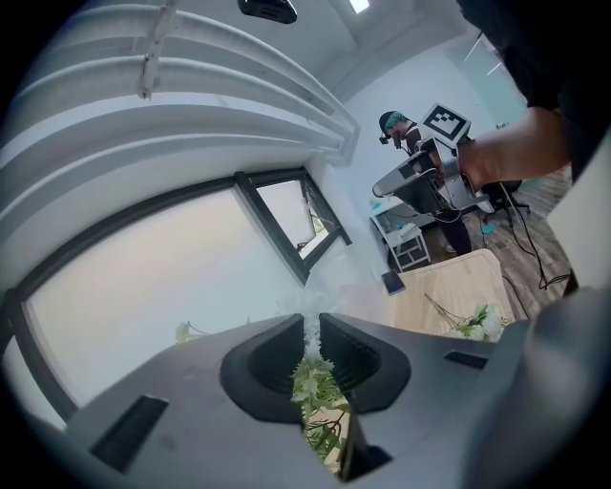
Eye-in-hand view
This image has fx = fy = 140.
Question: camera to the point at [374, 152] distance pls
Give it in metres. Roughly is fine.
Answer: I'd estimate 1.85 metres.

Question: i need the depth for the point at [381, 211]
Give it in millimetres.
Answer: Depth: 1805 millimetres.

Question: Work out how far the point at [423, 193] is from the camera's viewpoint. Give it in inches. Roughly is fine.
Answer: It's roughly 8 inches from the lens.

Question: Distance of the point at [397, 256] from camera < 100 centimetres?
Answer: no

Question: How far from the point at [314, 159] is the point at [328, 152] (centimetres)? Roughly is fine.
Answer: That's roughly 41 centimetres.

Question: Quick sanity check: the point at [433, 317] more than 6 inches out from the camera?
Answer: yes

